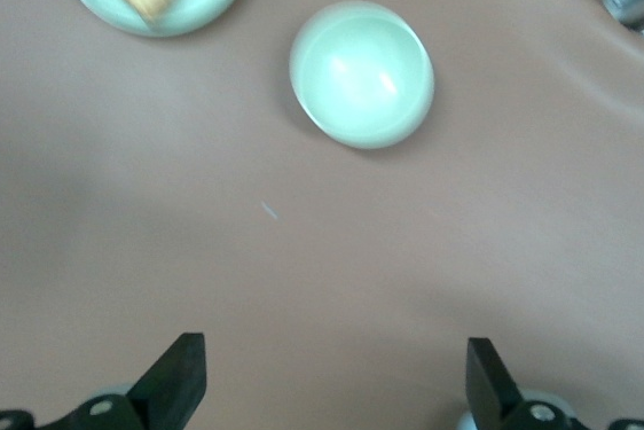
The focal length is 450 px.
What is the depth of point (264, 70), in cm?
48.7
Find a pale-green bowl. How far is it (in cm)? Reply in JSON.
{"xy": [361, 73], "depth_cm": 48.0}
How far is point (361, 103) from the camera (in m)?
0.480
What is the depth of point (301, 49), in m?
0.448
